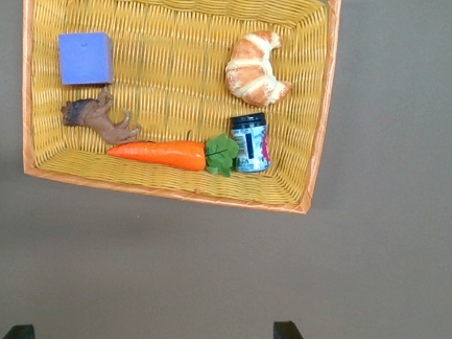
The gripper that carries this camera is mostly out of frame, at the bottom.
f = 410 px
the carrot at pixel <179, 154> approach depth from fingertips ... 40.2 cm
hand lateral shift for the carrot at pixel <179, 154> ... 0.9 cm to the right
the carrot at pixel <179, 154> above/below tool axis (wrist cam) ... 5.1 cm up
